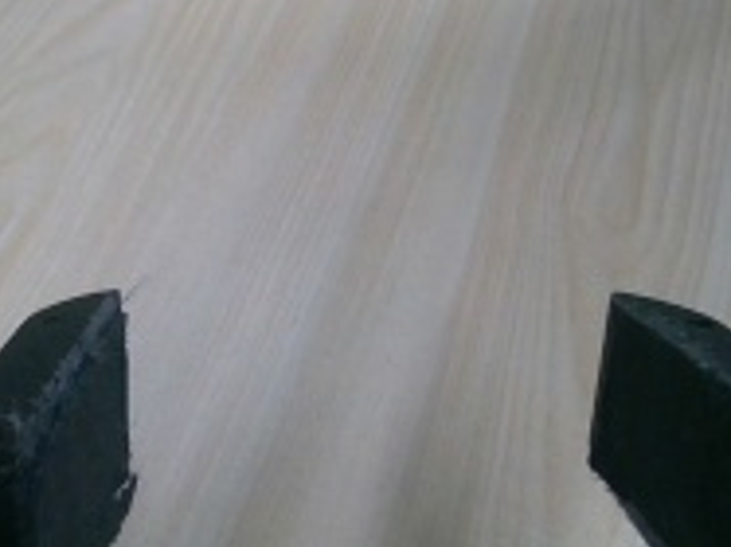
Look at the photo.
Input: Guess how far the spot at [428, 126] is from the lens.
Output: ~248 millimetres.
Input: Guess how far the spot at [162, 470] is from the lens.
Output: ~183 millimetres.
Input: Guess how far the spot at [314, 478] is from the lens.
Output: ~182 millimetres.
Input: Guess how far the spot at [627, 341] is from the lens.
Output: ~102 millimetres.
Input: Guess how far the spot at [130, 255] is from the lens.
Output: ~220 millimetres.
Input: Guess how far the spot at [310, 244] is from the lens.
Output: ~222 millimetres.
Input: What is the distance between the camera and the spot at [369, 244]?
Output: ~222 millimetres.
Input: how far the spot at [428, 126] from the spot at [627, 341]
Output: ~155 millimetres.
